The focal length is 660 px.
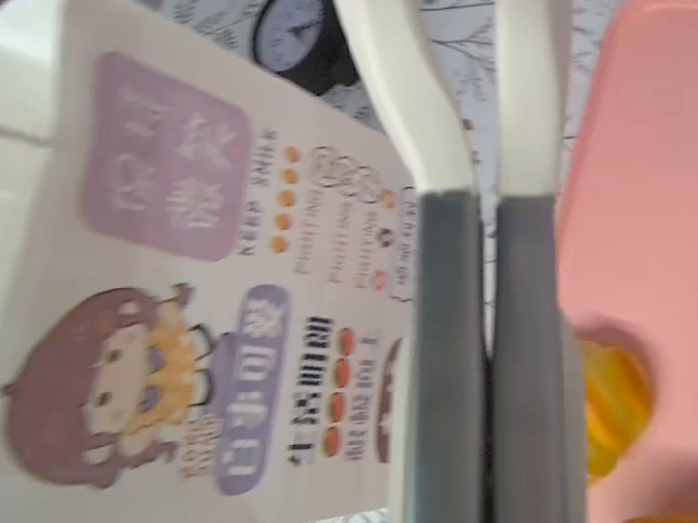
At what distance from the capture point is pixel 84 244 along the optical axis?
0.279 meters

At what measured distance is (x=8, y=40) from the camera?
1.123 ft

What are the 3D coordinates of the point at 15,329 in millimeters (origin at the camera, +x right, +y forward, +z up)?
(-110, 259, -20)

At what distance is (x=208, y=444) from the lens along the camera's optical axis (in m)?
0.329

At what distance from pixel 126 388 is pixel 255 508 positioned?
0.299 ft

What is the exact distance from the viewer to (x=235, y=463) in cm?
33.9

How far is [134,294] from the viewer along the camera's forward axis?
30.0 cm

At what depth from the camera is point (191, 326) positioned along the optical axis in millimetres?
324

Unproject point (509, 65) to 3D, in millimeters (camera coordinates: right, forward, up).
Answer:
(19, 76, 22)

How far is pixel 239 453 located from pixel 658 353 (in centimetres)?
22.5

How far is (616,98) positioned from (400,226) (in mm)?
157

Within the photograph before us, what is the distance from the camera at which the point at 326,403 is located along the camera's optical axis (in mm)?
377

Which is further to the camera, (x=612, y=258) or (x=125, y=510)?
(x=612, y=258)

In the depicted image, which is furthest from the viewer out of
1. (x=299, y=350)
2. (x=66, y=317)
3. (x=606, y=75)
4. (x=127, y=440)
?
(x=606, y=75)

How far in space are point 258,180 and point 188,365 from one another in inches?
3.49

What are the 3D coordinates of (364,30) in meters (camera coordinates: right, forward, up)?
(0.002, 0.080, 0.027)

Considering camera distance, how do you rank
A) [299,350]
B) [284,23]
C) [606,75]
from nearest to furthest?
[299,350], [606,75], [284,23]

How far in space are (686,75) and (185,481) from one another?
1.098 ft

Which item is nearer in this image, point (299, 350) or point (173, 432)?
point (173, 432)

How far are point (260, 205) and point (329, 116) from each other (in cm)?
6.9

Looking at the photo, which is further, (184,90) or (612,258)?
(612,258)

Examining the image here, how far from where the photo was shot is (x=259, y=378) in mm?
348

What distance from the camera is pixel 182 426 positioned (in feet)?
1.050
